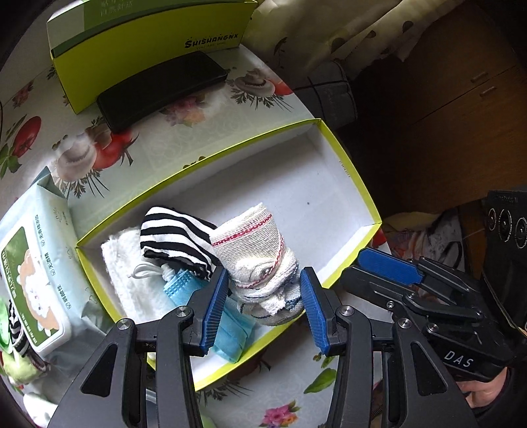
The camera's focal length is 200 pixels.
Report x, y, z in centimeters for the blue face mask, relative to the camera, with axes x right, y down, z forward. (-2.1, 8.6, 14.2)
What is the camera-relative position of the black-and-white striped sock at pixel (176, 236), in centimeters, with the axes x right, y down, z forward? (-5.7, 1.1, 12.6)
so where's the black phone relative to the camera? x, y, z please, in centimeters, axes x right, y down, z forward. (-13.4, -15.1, 17.2)
